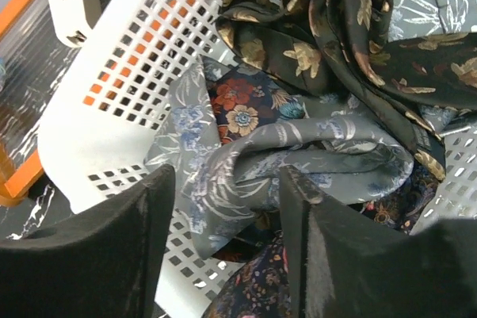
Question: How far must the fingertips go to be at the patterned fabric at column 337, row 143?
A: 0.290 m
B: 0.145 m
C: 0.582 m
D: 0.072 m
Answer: D: 0.072 m

